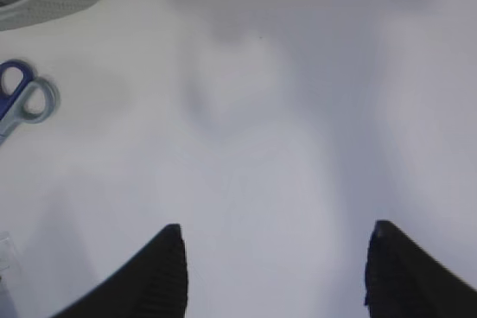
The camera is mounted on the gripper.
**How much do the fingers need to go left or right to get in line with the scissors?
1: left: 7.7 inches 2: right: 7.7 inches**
1

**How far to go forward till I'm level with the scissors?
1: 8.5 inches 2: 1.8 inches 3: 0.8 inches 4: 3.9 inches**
1

